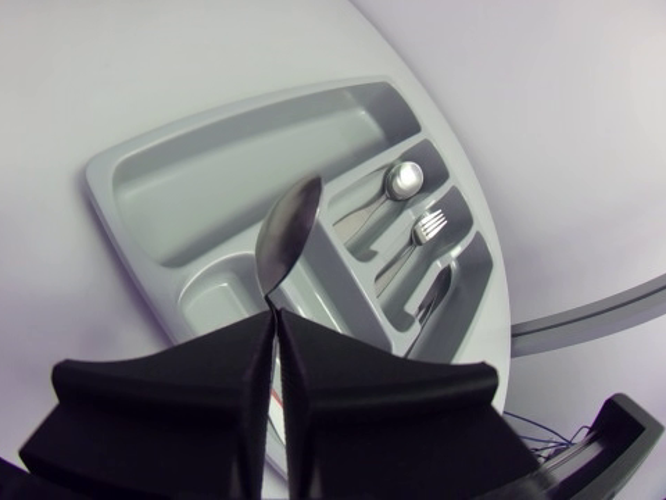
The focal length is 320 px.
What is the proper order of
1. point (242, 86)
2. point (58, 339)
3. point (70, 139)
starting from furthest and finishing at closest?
point (242, 86) → point (70, 139) → point (58, 339)

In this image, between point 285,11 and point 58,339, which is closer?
point 58,339

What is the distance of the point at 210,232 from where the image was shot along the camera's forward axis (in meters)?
0.204

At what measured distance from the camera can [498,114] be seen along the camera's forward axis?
569 mm

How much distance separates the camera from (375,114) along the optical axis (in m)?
0.378

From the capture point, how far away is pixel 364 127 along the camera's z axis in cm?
37.3

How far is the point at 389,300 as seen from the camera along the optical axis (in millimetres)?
294

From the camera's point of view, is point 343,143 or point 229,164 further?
point 343,143

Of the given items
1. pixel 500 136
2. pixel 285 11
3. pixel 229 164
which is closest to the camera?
pixel 229 164

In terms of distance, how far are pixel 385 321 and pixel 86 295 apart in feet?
0.651

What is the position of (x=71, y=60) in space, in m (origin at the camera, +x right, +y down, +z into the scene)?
(-0.205, -0.155, 0.154)

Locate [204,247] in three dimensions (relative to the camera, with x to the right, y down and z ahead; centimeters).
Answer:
(-8.5, -0.1, 19.7)

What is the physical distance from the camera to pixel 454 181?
14.39 inches

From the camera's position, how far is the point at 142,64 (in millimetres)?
199

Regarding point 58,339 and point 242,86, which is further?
point 242,86

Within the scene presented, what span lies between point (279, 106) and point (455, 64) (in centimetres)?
53.9

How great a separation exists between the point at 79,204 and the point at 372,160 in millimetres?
230

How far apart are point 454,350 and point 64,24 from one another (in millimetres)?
481

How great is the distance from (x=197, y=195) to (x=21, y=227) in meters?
0.127

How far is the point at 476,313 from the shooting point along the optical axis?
1.035ft

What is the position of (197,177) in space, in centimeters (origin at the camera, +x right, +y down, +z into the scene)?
(-9.7, -5.3, 20.8)

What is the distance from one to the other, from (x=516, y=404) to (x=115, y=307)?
1084 millimetres

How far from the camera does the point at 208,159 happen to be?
21.7 cm
